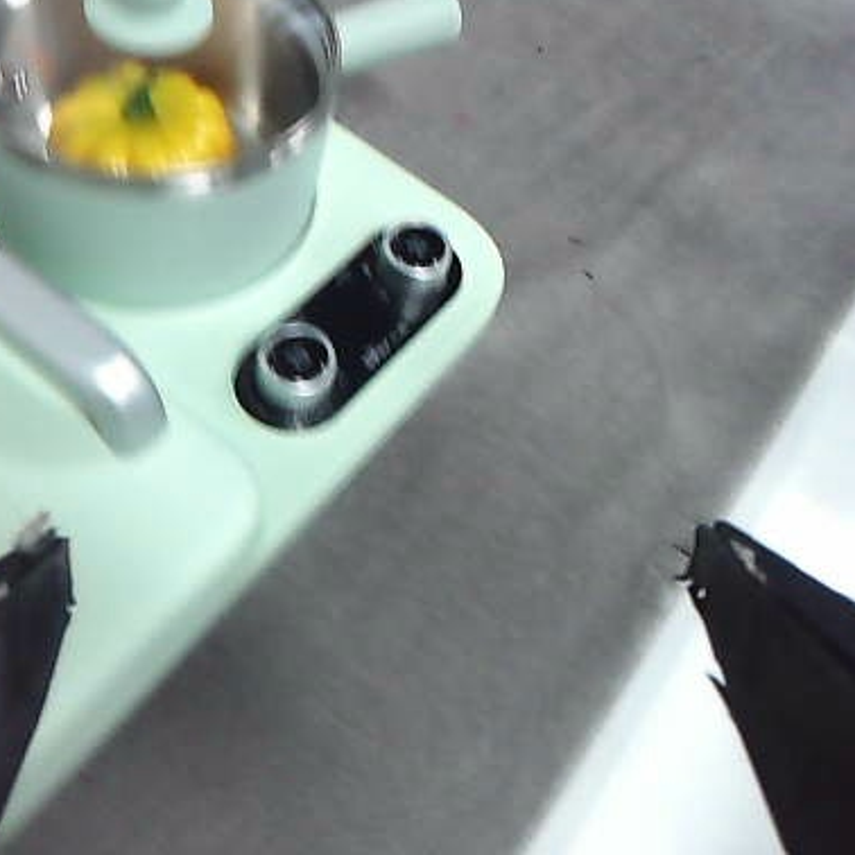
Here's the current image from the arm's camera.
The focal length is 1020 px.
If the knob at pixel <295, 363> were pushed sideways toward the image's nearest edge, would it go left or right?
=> left
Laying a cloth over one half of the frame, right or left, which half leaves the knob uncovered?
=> right
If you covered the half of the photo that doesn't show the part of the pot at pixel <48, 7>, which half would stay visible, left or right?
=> left
